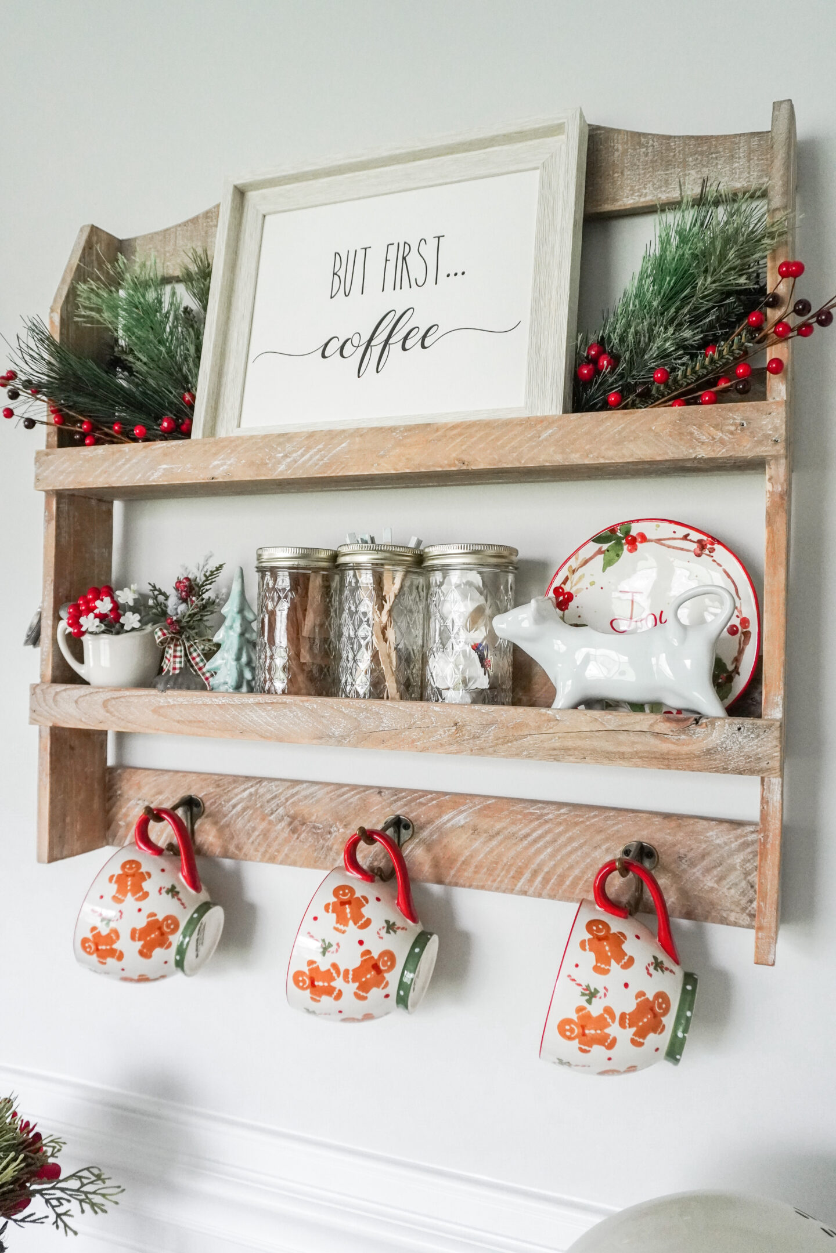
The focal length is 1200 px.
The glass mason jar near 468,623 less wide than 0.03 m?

No

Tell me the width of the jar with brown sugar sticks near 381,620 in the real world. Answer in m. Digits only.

0.063

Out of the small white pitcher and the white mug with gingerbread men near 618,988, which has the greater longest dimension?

white mug with gingerbread men

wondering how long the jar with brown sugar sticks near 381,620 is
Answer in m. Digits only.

0.119

